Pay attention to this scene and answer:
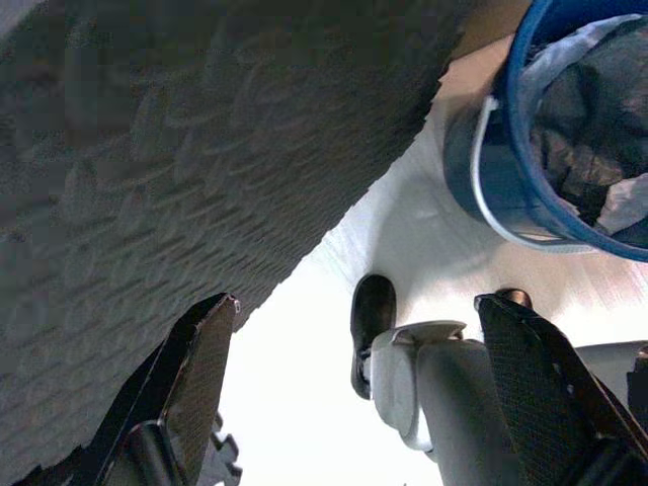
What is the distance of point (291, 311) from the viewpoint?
635mm

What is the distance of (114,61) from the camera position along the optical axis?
105mm

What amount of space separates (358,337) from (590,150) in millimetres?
390

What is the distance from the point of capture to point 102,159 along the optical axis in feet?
0.41

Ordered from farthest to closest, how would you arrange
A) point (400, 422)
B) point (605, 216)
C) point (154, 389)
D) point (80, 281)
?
1. point (605, 216)
2. point (400, 422)
3. point (80, 281)
4. point (154, 389)

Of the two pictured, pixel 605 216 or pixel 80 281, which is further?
pixel 605 216

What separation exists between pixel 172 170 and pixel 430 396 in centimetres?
20.3

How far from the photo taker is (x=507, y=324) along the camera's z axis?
0.10 metres

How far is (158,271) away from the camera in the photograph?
19.4 cm

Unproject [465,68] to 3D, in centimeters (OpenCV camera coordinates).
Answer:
(21.0, -26.2, 62.1)

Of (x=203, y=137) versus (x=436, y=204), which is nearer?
(x=203, y=137)

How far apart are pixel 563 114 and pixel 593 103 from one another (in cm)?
3.1

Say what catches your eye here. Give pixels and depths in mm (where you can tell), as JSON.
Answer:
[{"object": "bin", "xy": [486, 172]}, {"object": "dark foam mat", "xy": [153, 182], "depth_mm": 149}]

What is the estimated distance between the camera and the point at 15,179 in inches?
4.27

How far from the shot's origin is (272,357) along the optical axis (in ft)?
2.07

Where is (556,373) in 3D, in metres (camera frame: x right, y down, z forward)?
(0.043, 0.025, 0.077)

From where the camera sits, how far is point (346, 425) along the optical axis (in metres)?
0.65

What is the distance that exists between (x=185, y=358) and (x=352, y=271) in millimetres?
561
